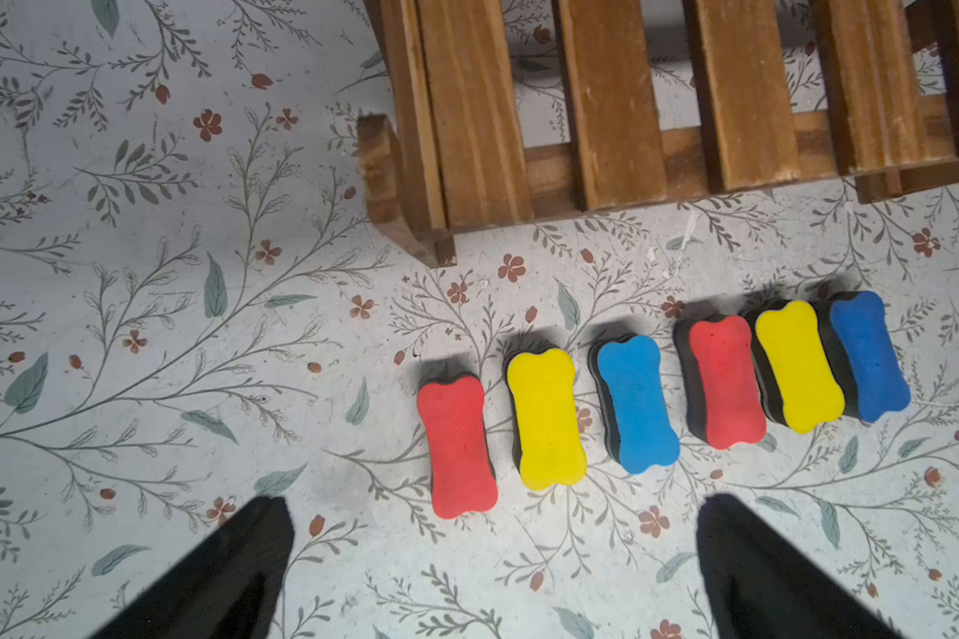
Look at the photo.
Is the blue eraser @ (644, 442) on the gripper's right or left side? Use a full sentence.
The lateral correction needed for the blue eraser @ (644, 442) is to the right.
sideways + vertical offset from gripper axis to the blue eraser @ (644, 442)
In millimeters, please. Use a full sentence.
To center the blue eraser @ (644, 442) on the tool axis, the gripper moves 89 mm to the right and 103 mm down.
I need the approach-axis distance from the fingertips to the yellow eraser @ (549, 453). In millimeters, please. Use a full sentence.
Ignoring sideways offset, the yellow eraser @ (549, 453) is ahead of the fingertips along the approach axis by 109 mm.
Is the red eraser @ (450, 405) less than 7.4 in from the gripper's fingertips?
Yes.
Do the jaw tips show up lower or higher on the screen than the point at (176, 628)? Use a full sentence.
The jaw tips are higher in the camera image.
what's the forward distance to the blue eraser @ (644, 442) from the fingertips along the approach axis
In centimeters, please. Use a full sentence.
To be level with the blue eraser @ (644, 442), the gripper must still advance 11.5 cm.
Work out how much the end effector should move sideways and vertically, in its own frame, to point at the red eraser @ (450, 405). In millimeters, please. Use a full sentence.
In the end effector's frame, pointing the fingers straight at the red eraser @ (450, 405) calls for a shift of 19 mm to the left and 80 mm down.
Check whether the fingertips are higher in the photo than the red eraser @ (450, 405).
No.
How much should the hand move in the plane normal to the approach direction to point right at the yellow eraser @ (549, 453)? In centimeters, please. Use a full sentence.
In the gripper's own frame, pointing the fingers straight at the yellow eraser @ (549, 453) calls for a shift of 3.5 cm to the right and 10.4 cm down.
